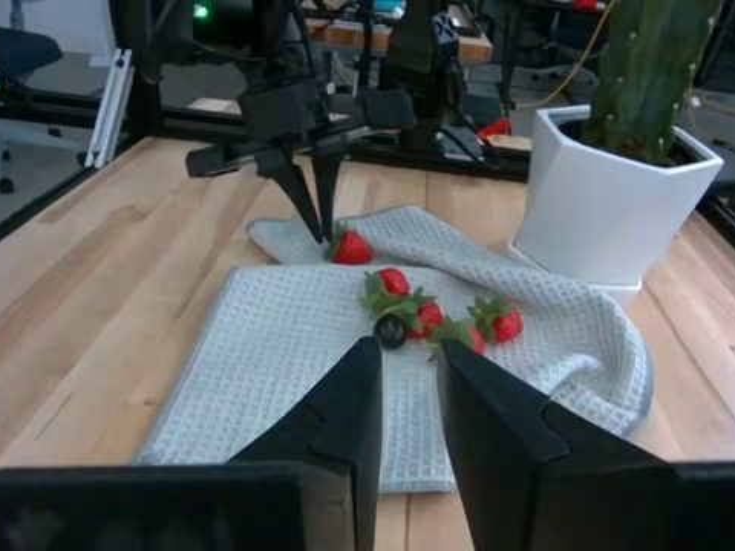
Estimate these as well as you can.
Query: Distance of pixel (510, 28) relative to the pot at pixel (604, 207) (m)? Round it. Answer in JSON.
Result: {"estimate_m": 4.03}
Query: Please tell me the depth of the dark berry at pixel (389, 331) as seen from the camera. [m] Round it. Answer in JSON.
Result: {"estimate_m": 0.36}
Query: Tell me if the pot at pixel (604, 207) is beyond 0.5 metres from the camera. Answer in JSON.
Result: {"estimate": false}
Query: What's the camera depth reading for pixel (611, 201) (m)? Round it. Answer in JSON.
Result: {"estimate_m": 0.36}
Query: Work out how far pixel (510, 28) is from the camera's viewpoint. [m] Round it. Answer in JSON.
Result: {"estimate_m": 3.82}
